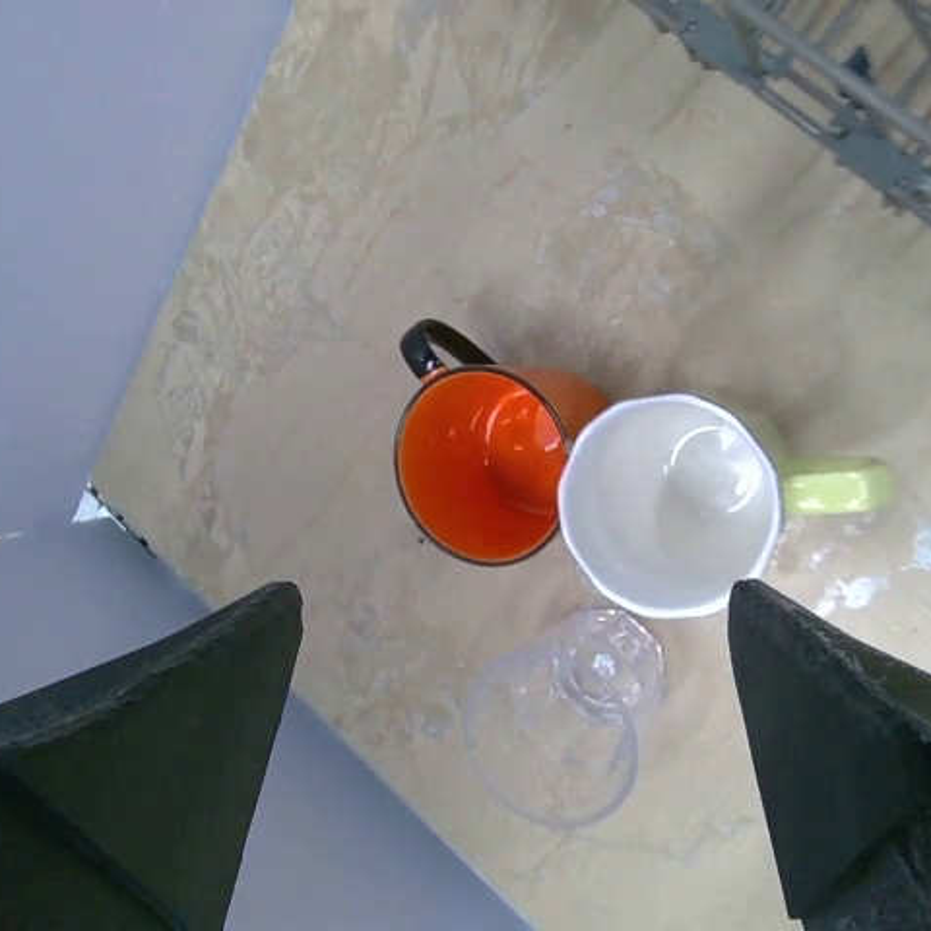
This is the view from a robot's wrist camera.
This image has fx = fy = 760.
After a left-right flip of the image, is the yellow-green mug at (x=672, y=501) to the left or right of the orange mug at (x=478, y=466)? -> left
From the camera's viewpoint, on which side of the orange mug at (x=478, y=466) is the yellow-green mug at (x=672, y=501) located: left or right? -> right
